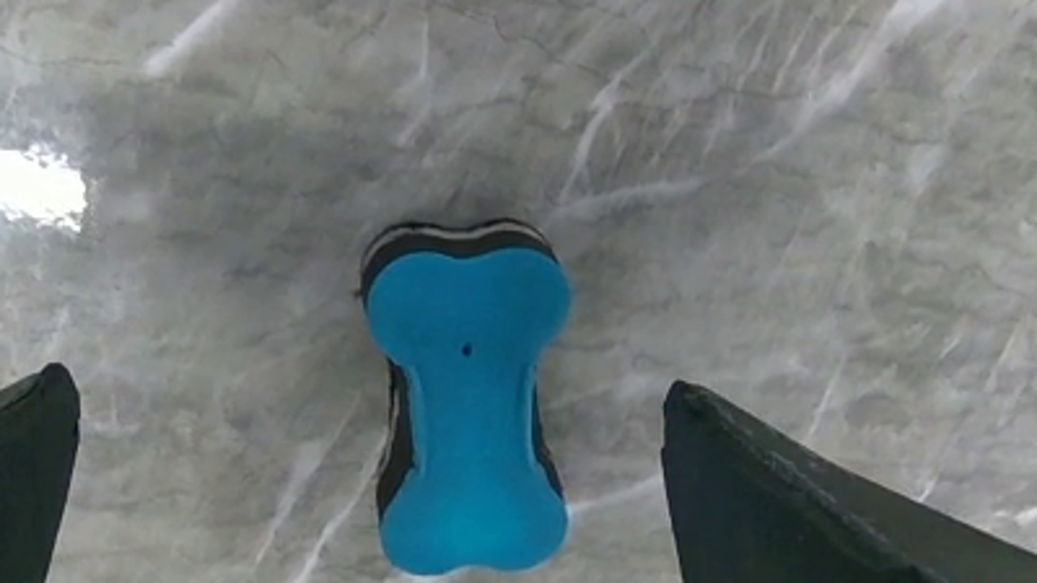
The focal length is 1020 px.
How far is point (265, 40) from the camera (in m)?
0.18
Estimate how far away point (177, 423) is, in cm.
21.4
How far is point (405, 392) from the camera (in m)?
0.20
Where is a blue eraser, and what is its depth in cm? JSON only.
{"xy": [465, 405], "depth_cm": 19.5}
